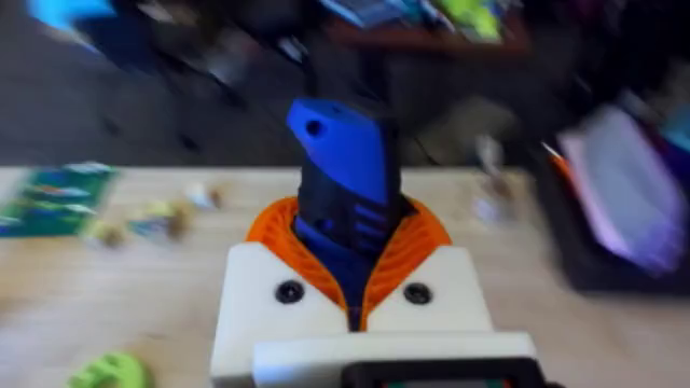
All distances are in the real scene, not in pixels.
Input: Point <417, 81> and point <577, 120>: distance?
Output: 38.3 inches.
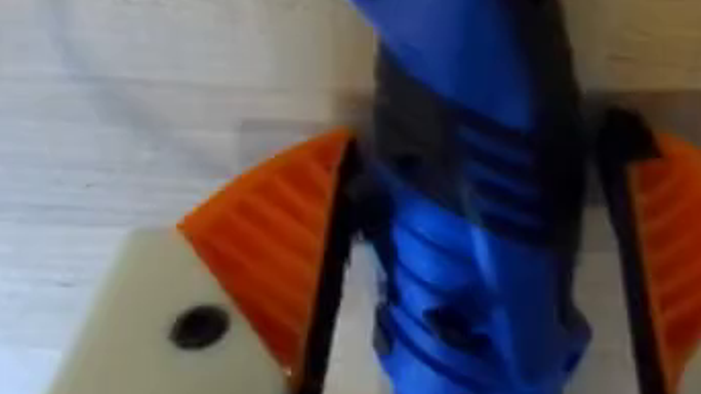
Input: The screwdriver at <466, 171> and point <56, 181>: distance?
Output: 4.7 inches.
